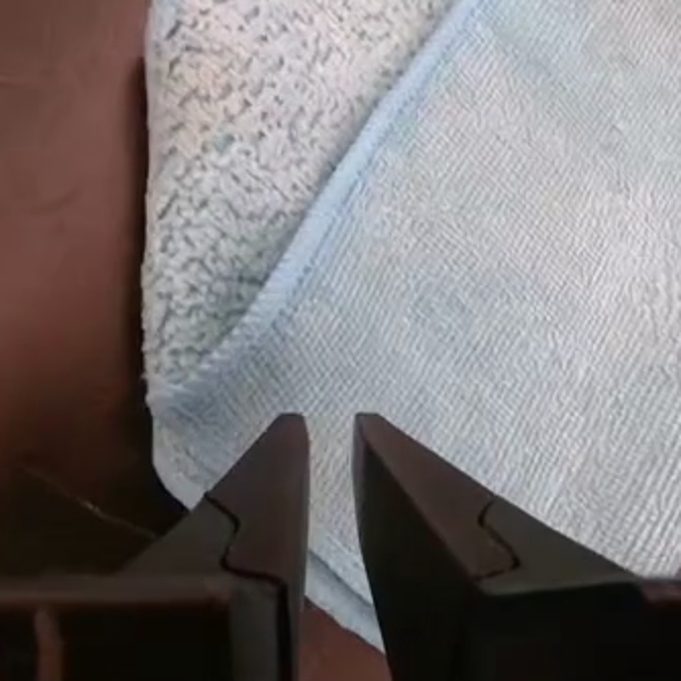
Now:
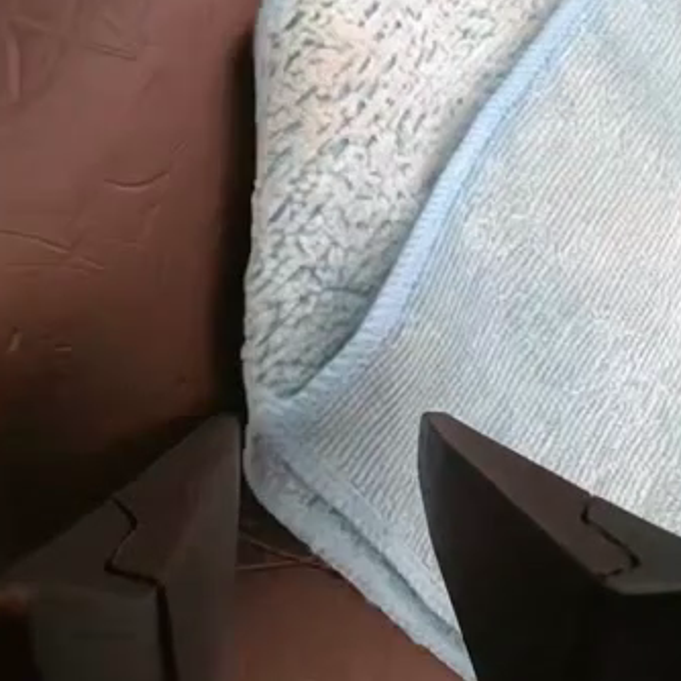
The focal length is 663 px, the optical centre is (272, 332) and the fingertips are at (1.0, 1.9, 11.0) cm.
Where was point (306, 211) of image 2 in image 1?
[193, 205]
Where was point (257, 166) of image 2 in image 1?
[149, 169]
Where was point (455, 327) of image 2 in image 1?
[359, 311]
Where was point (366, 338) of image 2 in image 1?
[255, 321]
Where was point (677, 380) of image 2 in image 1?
[603, 355]
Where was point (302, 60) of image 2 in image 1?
[182, 64]
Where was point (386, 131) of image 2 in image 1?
[275, 128]
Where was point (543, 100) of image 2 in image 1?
[442, 93]
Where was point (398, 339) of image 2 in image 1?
[291, 322]
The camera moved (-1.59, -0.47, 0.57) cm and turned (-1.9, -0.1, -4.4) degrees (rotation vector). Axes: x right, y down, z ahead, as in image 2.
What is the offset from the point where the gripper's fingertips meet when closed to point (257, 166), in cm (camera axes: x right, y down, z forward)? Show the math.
In image 1: (149, 169)
Lens distortion: small
With the camera's turn undone = (149, 169) rotated by (1.9, 0.1, 4.4) degrees = (163, 137)
Parallax in x = 163 − 257 = -94 px
Pixels from centre = 163 − 272 = -109 px
Depth = (focal length × move right − pixels from centre × move ahead) / parallax = (663 × (-1.59) − (-109) × 0.57) / (-94) = (-1054.17 − (-62.13)) / (-94) = -992.04 / (-94) = 10.6 cm
Right of the camera = (x − centre x) × depth / focal length = (257 − 272) × 10.6 / 663 = -0.2 cm
Down from the camera = (y − centre y) × depth / focal length = (166 − 332) × 10.6 / 663 = -2.7 cm
From the fingertips = (right, down, depth) − fingertips = (-0.2, -2.7, 10.6) − (1.0, 1.9, 11.0) = (-1.2, -4.6, -0.4) cm
Between the fingers? no
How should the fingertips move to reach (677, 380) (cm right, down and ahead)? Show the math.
In image 1: (603, 355)
Lens distortion: small
With the camera's turn undone = (603, 355) rotated by (1.9, 0.1, 4.4) degrees = (602, 358)
Parallax in x = 602 − 677 = -75 px
Pixels from centre = 602 − 272 = 330 px
Depth = (focal length × move right − pixels from centre × move ahead) / parallax = (663 × (-1.59) − 330 × 0.57) / (-75) = (-1054.17 − 188.1) / (-75) = -1242.27 / (-75) = 16.6 cm
Right of the camera = (x − centre x) × depth / focal length = (677 − 272) × 16.6 / 663 = 10.1 cm
Down from the camera = (y − centre y) × depth / focal length = (380 − 332) × 16.6 / 663 = 1.2 cm
From the fingertips = (right, down, depth) − fingertips = (10.1, 1.2, 16.6) − (1.0, 1.9, 11.0) = (9.1, -0.7, 5.6) cm
Between the fingers? no
